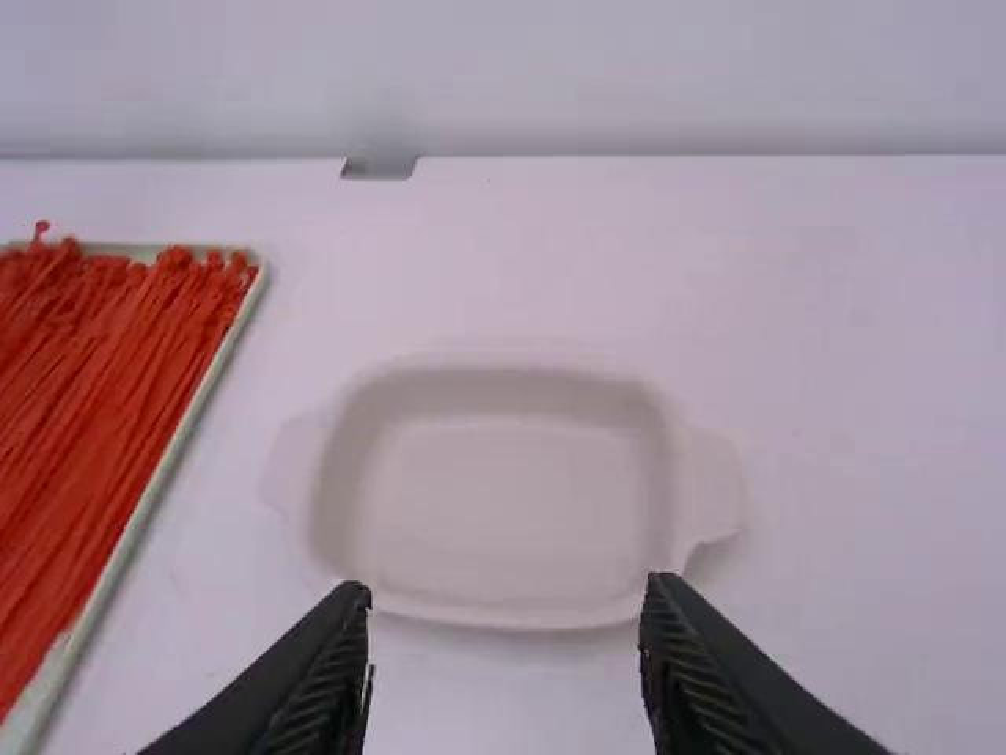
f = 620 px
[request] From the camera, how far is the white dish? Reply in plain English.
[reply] Seen from the camera, the white dish lies at a depth of 34.2 centimetres.
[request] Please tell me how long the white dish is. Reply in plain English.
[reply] The real-world length of the white dish comes to approximately 21.8 centimetres.
